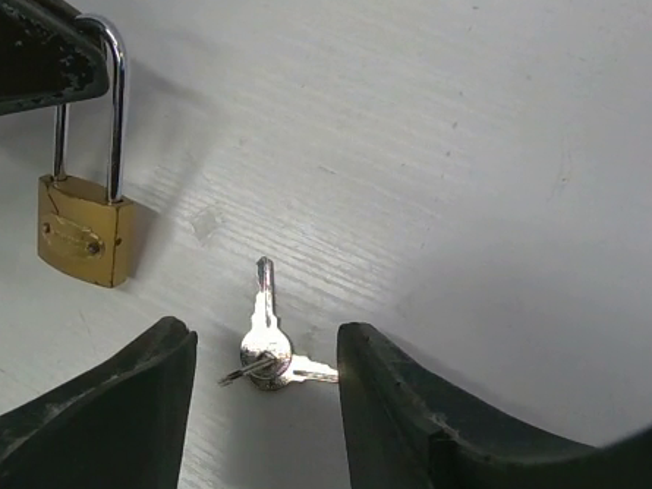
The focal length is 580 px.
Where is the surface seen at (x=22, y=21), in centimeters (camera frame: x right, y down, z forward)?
(-7.4, -5.4, 13.4)

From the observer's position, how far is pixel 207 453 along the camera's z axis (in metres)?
0.166

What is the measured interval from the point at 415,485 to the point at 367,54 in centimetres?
13.4

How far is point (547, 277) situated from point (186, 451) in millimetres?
115

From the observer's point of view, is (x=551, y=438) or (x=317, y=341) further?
(x=317, y=341)

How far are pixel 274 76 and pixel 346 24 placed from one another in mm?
27

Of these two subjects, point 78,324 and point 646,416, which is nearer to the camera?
point 646,416

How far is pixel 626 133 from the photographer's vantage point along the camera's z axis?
0.165m

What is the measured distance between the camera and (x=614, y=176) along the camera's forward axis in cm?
16.4

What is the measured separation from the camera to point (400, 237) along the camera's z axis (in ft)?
0.552

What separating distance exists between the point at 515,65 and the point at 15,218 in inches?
6.43

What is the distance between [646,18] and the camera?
0.168 m

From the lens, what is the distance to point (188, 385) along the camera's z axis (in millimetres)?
147

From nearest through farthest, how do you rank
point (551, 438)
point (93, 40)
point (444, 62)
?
point (551, 438) < point (93, 40) < point (444, 62)

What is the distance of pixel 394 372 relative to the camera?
0.104 meters

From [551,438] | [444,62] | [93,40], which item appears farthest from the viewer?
[444,62]

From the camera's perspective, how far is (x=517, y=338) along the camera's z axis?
0.161 metres

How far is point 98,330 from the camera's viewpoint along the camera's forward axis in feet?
0.574

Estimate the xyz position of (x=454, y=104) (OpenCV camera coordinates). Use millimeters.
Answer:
(37, -40, 171)

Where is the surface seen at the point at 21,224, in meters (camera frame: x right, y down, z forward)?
(-0.101, -0.007, 0.182)

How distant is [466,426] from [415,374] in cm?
2.5

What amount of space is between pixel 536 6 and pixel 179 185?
117mm

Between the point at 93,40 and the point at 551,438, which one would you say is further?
the point at 93,40
